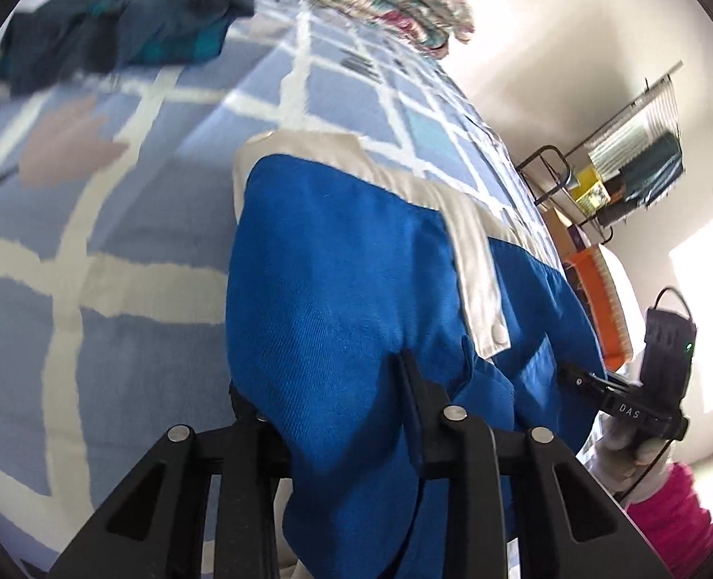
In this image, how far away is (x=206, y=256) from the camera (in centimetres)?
17.0

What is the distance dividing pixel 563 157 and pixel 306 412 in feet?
6.924

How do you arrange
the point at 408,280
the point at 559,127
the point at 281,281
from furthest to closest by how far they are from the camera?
1. the point at 559,127
2. the point at 408,280
3. the point at 281,281

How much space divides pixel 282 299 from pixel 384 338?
4.7 cm

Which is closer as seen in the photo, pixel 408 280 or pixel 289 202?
pixel 289 202

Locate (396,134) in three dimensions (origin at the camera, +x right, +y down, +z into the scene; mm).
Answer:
(57, -219, 373)

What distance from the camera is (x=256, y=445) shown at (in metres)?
0.066

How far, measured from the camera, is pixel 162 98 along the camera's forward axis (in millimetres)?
189

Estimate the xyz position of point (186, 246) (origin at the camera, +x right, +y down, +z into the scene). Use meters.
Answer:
(-0.109, -0.027, 0.164)

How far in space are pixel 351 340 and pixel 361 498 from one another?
62 mm

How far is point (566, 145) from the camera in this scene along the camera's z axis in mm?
1743

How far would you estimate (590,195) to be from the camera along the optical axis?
64.00 inches

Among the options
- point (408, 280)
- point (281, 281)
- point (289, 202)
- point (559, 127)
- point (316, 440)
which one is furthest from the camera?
point (559, 127)

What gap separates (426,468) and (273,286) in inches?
3.04

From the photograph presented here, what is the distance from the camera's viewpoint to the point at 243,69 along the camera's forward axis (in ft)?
0.870

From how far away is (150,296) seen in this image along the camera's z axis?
141mm

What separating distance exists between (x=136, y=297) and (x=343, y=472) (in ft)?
0.477

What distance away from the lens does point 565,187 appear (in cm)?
161.3

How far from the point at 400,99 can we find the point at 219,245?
45.5 cm

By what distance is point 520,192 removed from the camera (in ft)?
1.884

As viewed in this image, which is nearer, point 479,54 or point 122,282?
point 122,282

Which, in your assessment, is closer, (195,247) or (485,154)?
(195,247)

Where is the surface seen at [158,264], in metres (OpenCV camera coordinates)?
(-0.122, -0.015, 0.151)
